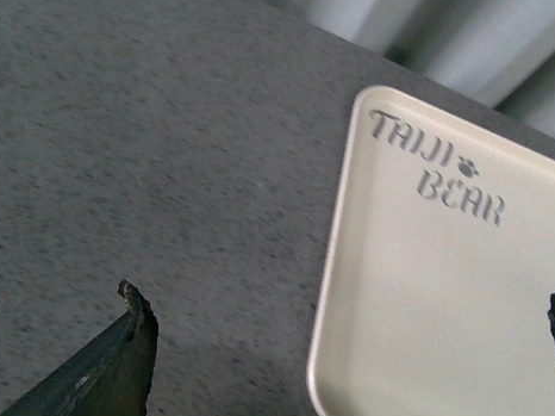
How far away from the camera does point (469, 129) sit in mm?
426

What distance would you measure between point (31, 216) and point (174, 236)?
0.078 metres

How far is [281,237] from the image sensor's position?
314mm

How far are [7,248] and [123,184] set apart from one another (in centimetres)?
7.4

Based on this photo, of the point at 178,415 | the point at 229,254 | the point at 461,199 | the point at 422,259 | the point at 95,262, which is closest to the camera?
the point at 178,415

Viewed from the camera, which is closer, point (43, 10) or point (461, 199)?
point (43, 10)

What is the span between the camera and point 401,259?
33.5 cm

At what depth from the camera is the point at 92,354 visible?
0.267 ft

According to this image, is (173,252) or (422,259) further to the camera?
(422,259)

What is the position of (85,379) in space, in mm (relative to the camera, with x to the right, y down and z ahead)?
(-30, 27, 76)

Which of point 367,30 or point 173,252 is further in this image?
point 367,30

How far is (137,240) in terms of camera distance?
28.4cm

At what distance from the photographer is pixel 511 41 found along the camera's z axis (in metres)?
0.365

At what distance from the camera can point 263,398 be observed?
254 mm

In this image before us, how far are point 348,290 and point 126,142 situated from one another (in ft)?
0.573

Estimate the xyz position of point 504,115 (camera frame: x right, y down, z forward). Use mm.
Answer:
(225, -92, 459)

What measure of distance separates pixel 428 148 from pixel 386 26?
110 mm

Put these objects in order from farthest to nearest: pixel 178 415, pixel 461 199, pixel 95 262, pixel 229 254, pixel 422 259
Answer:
pixel 461 199 → pixel 422 259 → pixel 229 254 → pixel 95 262 → pixel 178 415

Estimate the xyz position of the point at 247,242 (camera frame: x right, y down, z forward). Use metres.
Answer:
(-0.019, 0.022, 0.304)

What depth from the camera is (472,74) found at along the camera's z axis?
0.402 meters

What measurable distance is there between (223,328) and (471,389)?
16.3cm

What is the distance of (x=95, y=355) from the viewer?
0.265 ft

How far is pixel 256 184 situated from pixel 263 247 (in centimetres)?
5.1
